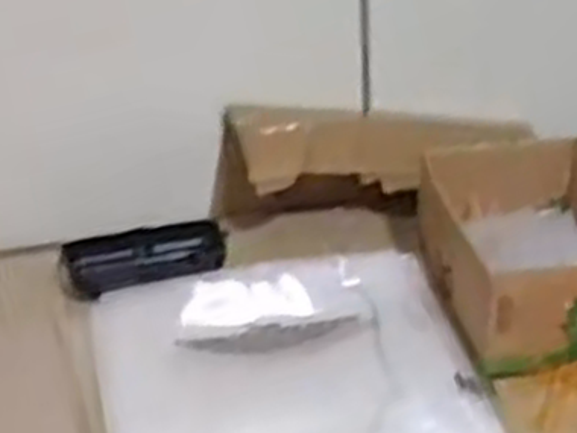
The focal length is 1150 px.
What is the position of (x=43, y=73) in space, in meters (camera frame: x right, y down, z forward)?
(-0.173, -0.101, 0.825)

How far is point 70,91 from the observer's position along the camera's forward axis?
83.4cm

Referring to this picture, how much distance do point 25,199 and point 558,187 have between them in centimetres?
38.8

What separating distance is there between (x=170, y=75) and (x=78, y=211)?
0.404ft

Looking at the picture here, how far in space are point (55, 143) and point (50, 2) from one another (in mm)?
103

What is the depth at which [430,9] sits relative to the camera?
890 mm

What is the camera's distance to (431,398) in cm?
64.8

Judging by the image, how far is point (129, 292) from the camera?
2.541ft

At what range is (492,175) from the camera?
2.697 ft

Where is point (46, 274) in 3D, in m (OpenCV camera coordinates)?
(-0.169, 0.040, 0.820)

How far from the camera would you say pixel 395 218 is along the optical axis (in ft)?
2.798

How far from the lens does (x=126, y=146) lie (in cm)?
85.9

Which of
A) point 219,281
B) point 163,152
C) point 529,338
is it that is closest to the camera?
point 529,338

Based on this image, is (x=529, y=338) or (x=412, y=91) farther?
(x=412, y=91)

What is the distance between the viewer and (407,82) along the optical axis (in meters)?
0.899

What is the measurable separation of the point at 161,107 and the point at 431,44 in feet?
0.713

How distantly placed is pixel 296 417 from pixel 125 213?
0.284 m

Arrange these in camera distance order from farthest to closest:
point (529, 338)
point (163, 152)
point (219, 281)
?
point (163, 152)
point (219, 281)
point (529, 338)

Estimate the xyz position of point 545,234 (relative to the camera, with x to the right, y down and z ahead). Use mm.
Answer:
(179, 13, 791)

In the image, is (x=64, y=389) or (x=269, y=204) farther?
(x=269, y=204)

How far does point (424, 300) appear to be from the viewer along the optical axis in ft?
2.464

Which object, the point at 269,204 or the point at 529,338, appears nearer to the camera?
the point at 529,338

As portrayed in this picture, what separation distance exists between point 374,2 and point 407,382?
32.8 centimetres
